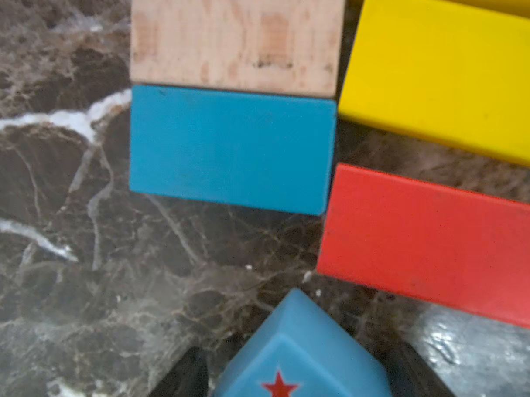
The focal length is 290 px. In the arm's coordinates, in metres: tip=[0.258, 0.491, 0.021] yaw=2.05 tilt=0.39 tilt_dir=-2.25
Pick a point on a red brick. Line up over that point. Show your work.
Red brick: at (442, 246)
Spot straight below the gripper: (300, 360)
Error right in the picture ≈ 0.040 m
Error up in the picture ≈ 0.039 m
Picture right, in the arm's axes = (cos(yaw), sin(yaw)) = (cos(2.05), sin(2.05)) = (-0.461, 0.887)
Picture up, in the arm's axes = (-sin(yaw), cos(yaw)) = (-0.887, -0.461)
Move = error right · picture right + error up · picture up = 0.040 · (-0.461, 0.887) + 0.039 · (-0.887, -0.461) = (-0.053, 0.018) m
Goal = tip + move = (0.258, 0.491) + (-0.053, 0.018) = (0.205, 0.509) m
Distance to move = √((-0.053)² + 0.018²) = 0.056 m
Already lined up (within 0.02 m)? 0.056 ≥ 0.02, so no
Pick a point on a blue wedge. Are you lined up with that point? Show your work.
Blue wedge: at (299, 386)
Spot straight below the gripper: (300, 360)
Error right in the picture ≈ 0.003 m
Error up in the picture ≈ 0.008 m, ignoring height (the point only appears below the landing spot because of the viewpoint)
Picture right, in the arm's axes = (cos(yaw), sin(yaw)) = (cos(2.05), sin(2.05)) = (-0.461, 0.887)
Picture up, in the arm's axes = (-sin(yaw), cos(yaw)) = (-0.887, -0.461)
Move = error right · picture right + error up · picture up = 0.003 · (-0.461, 0.887) + 0.008 · (-0.887, -0.461) = (-0.008, -0.001) m
Goal = tip + move = (0.258, 0.491) + (-0.008, -0.001) = (0.250, 0.490) m
Distance to move = √((-0.008)² + (-0.001)²) = 0.008 m
Lined up (within 0.02 m)? 0.008 < 0.02, so yes
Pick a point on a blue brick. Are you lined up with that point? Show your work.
Blue brick: at (233, 146)
Spot straight below the gripper: (300, 360)
Error right in the picture ≈ -0.018 m
Error up in the picture ≈ 0.063 m
Picture right, in the arm's axes = (cos(yaw), sin(yaw)) = (cos(2.05), sin(2.05)) = (-0.461, 0.887)
Picture up, in the arm's axes = (-sin(yaw), cos(yaw)) = (-0.887, -0.461)
Move = error right · picture right + error up · picture up = -0.018 · (-0.461, 0.887) + 0.063 · (-0.887, -0.461) = (-0.048, -0.045) m
Goal = tip + move = (0.258, 0.491) + (-0.048, -0.045) = (0.210, 0.446) m
Distance to move = √((-0.048)² + (-0.045)²) = 0.066 m
Lined up (within 0.02 m)? 0.066 ≥ 0.02, so no
